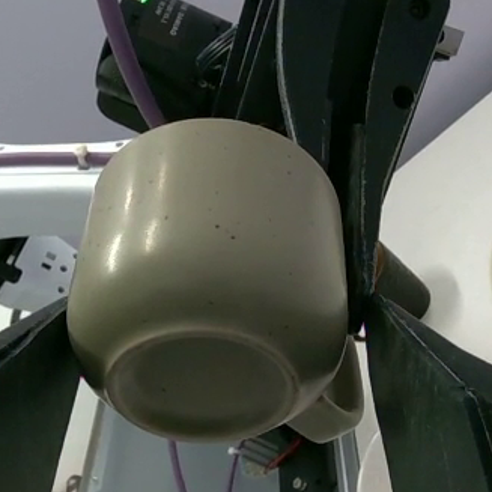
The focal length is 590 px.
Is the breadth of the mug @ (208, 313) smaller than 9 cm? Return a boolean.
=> true
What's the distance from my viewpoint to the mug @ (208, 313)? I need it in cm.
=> 11 cm
